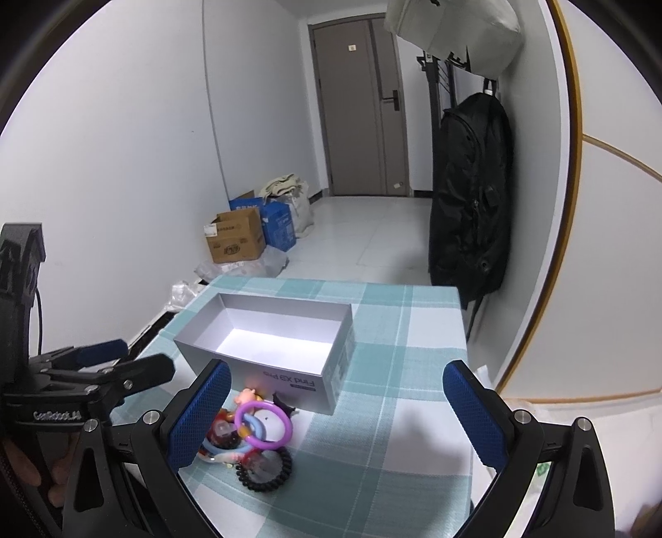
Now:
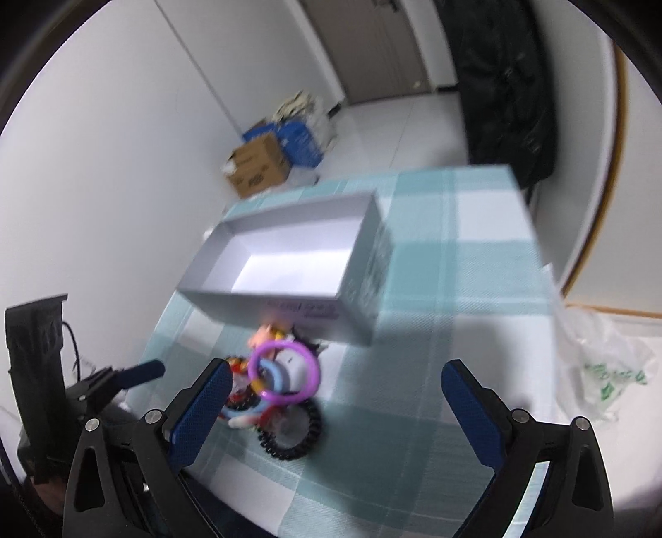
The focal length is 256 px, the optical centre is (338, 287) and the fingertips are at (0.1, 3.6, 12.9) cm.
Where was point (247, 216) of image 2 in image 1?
[241, 295]
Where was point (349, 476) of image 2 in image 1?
[313, 506]
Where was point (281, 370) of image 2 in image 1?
[260, 424]
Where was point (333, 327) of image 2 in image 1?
[306, 398]
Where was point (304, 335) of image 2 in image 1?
[281, 400]
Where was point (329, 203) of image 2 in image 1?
[314, 304]
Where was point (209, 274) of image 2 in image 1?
[201, 334]
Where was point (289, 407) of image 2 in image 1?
[265, 451]
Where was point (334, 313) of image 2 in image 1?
[314, 387]
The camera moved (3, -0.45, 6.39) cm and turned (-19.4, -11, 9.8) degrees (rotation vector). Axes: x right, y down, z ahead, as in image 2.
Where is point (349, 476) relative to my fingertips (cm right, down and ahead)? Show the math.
Same point in image 1: (313, 506)
Lens distortion: too large to triangulate
Depth ≈ 12.4 cm
Right of the camera ≈ 0.6 cm
Down from the camera ≈ 11.5 cm
Offset = (right, down, depth) − fingertips = (0.6, 11.5, 12.4) − (0.1, 3.6, 12.9) = (0.5, 7.9, -0.5) cm
Would closing now pinch that exact spot? no
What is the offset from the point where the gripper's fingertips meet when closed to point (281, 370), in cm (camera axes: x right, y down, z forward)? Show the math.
Same point in image 1: (260, 424)
Lens distortion: too large to triangulate
Depth ≈ 17.9 cm
Right of the camera ≈ -4.2 cm
Down from the camera ≈ 6.2 cm
Offset = (right, down, depth) − fingertips = (-4.2, 6.2, 17.9) − (0.1, 3.6, 12.9) = (-4.3, 2.6, 5.0) cm
Would closing now pinch that exact spot? no
